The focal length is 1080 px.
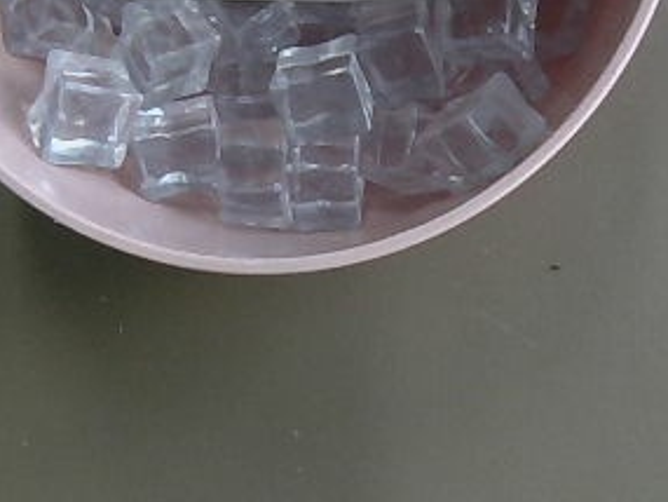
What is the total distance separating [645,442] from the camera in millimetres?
337

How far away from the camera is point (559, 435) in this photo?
34.2 cm

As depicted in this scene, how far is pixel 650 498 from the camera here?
33.6 cm

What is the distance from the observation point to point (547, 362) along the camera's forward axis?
0.344 meters

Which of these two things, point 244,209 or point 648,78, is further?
point 648,78

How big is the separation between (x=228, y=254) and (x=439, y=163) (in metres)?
0.064

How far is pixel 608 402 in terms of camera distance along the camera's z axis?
34.0 centimetres

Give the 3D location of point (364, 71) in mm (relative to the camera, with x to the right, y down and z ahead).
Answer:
(8, -48, 297)

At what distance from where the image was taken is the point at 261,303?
1.179 feet

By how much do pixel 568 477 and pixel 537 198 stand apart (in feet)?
0.297

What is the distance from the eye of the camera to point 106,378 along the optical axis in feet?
1.195

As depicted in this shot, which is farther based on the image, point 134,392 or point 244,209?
point 134,392

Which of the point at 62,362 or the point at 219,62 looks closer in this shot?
the point at 219,62

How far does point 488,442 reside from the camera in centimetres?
34.5

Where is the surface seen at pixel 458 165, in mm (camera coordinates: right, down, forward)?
(33, -23, 287)

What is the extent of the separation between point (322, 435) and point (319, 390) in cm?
1.5

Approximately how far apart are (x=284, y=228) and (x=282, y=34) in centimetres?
5.4

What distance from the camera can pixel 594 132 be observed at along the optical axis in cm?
34.9

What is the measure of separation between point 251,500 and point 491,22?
17.1 cm

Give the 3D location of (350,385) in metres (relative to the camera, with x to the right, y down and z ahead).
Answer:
(0.005, 0.044, 0.353)
